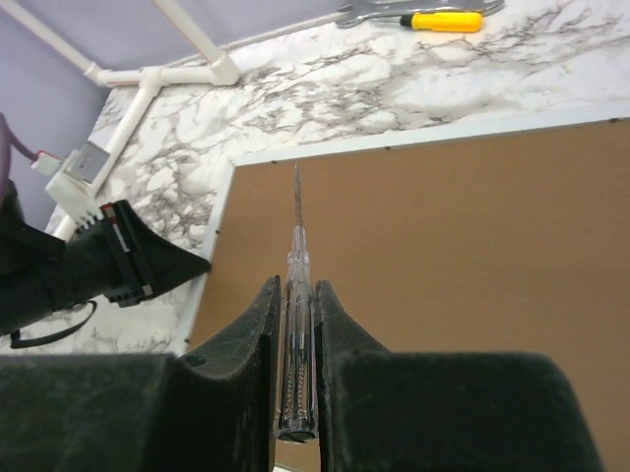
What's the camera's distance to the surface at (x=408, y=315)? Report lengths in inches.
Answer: approximately 13.0 in
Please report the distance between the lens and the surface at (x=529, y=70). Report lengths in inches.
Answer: approximately 15.2 in
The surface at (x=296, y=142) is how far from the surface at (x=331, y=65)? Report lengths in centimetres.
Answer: approximately 12.4 cm
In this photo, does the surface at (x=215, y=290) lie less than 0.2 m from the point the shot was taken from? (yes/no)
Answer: no
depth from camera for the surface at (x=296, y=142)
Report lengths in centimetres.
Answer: approximately 49.1 cm
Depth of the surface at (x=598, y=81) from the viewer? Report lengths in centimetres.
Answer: approximately 35.0 cm
